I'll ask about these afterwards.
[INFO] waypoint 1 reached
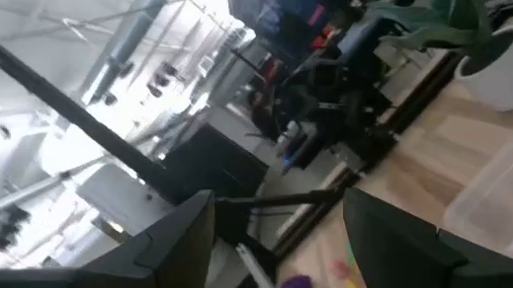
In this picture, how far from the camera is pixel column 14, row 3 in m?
2.72 meters
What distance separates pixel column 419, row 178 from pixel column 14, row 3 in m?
3.47 meters
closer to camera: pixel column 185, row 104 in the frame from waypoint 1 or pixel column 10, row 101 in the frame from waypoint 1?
Pixel column 10, row 101 in the frame from waypoint 1
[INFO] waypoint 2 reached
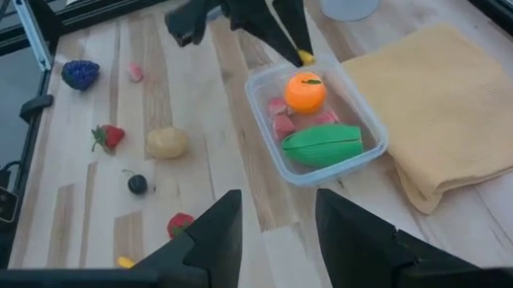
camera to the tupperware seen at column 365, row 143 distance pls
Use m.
0.36 meters
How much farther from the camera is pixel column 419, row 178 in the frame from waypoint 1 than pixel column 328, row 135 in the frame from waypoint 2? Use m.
0.17 meters
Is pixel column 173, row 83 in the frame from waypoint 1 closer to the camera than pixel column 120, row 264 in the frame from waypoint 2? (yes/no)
No
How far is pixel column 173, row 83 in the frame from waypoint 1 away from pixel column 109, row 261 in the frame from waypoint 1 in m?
4.59 meters
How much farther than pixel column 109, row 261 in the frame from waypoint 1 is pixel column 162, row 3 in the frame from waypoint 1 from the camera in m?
3.63 meters
